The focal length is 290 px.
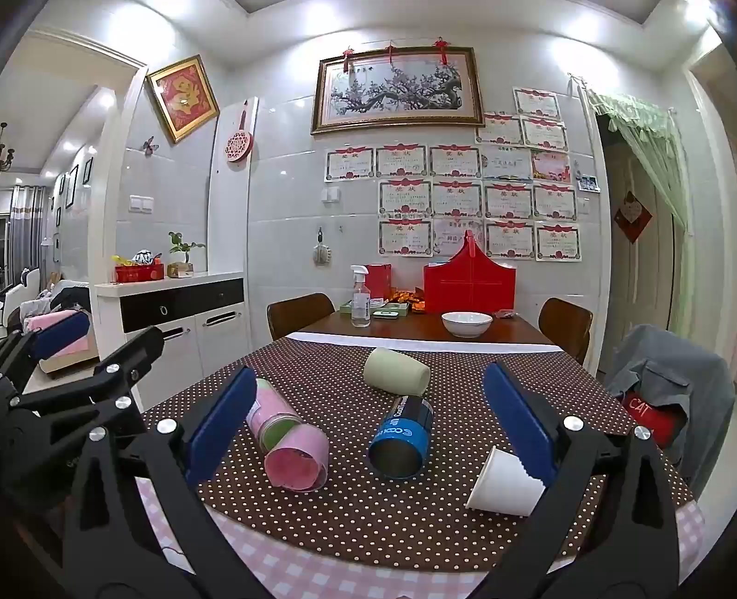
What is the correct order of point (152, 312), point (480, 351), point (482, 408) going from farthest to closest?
point (152, 312), point (480, 351), point (482, 408)

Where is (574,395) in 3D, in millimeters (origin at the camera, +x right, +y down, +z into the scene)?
(399, 193, 428)

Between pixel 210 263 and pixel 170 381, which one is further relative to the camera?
pixel 210 263

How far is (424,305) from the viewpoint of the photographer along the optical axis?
1.284m

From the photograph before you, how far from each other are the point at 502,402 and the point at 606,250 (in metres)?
1.693

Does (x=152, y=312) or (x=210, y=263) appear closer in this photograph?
(x=152, y=312)

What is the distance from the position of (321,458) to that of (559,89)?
1.997 meters

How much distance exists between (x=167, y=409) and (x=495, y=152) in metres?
1.641

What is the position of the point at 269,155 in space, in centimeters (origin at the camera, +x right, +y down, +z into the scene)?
(-62.4, -89.3, 154.9)

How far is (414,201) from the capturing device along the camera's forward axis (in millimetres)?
1395

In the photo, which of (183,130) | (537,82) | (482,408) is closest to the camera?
(482,408)

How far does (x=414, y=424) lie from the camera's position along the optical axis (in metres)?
0.314

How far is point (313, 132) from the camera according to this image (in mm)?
1445

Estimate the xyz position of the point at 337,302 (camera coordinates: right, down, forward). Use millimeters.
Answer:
(-172, 16, 1571)

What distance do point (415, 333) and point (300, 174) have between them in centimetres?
115.8

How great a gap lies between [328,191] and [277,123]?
2.077 feet

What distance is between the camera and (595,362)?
126.3cm

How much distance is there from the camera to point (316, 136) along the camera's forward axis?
1.460m

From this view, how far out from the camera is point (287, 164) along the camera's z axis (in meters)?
1.530

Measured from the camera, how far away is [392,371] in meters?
0.497

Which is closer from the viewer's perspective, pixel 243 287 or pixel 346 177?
pixel 346 177

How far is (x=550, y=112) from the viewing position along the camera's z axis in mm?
1111

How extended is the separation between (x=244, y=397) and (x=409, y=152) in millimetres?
1522
